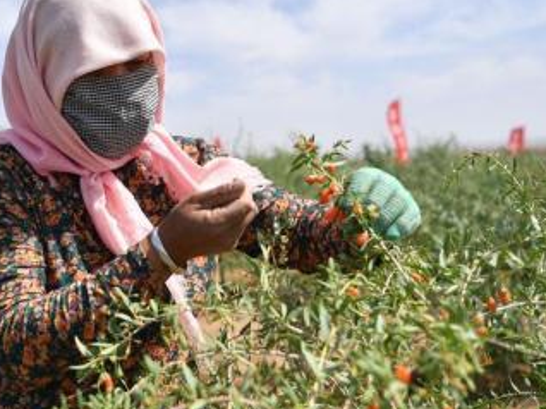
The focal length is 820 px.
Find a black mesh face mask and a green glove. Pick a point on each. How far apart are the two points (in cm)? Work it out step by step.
Black mesh face mask: at (114, 109), depth ≈ 151.0 cm
Green glove: at (383, 200), depth ≈ 132.7 cm
Gap across the image ≈ 48.6 cm
Depth gap = 151.0 − 132.7 = 18.3 cm
Straight-line distance = √(gap across the image² + depth gap²) = √(48.6² + 18.3²) = 51.9 cm
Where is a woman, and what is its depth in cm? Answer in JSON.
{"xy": [102, 207], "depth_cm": 151.2}
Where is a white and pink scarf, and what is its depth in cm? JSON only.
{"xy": [74, 50], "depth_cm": 147.5}
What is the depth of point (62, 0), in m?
1.517
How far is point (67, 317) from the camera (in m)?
1.201
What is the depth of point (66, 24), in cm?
149.2
